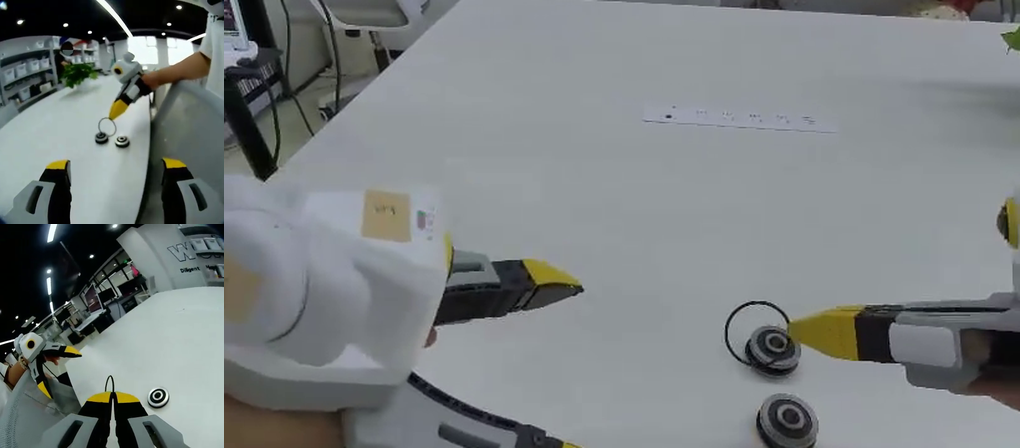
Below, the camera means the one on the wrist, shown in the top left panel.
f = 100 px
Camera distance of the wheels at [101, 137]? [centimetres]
29.4 centimeters
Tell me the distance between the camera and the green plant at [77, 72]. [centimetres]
77.8 centimeters
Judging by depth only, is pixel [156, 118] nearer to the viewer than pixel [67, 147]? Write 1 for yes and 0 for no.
0
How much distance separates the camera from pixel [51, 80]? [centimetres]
254.5 centimeters
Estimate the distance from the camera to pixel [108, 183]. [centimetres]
17.9 centimeters
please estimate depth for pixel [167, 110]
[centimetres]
29.1 centimeters
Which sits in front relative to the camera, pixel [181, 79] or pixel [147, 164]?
pixel [147, 164]
